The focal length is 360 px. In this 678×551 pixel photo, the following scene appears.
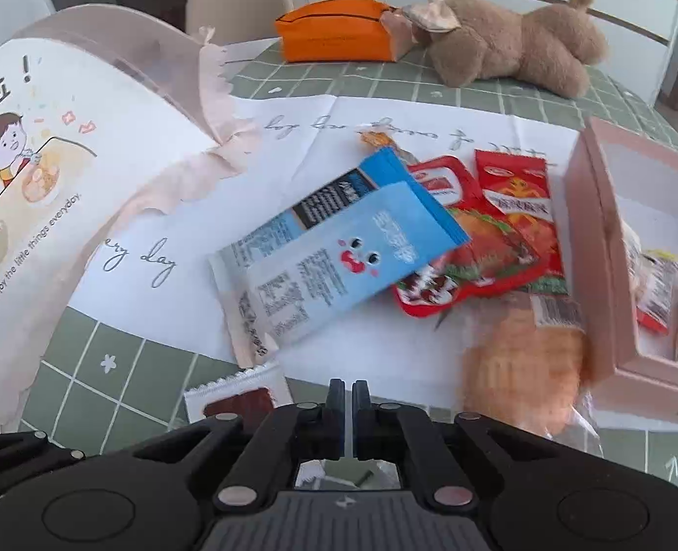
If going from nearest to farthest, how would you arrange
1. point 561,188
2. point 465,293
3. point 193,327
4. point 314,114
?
point 465,293
point 193,327
point 561,188
point 314,114

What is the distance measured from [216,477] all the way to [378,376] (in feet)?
0.46

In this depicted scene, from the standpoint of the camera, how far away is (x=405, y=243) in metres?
0.20

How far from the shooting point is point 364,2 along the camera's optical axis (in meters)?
0.37

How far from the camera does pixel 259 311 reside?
21.2 cm

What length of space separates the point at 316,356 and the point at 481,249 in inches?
4.71

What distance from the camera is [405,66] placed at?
403 millimetres

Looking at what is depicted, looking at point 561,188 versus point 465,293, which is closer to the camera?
point 465,293

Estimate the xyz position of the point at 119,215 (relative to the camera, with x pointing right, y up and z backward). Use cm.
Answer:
(-19.1, 5.5, -27.5)

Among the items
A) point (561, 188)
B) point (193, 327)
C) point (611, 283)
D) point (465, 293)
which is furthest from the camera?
point (561, 188)

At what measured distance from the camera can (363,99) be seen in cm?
36.2

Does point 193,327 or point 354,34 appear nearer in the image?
point 193,327

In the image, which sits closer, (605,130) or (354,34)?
(605,130)

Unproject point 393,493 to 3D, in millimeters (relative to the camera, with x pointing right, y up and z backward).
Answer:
(9, -38, -55)

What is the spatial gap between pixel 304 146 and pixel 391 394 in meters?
0.23

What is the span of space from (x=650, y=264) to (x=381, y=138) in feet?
0.76

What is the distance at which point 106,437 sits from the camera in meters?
0.19

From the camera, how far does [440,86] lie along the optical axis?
0.37 metres

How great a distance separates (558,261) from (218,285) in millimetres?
231

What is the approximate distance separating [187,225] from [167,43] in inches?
14.20

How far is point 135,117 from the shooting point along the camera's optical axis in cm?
26.8

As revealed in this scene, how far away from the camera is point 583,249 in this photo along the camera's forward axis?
197 mm

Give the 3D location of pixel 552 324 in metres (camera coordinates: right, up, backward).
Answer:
(0.110, -0.024, -0.164)
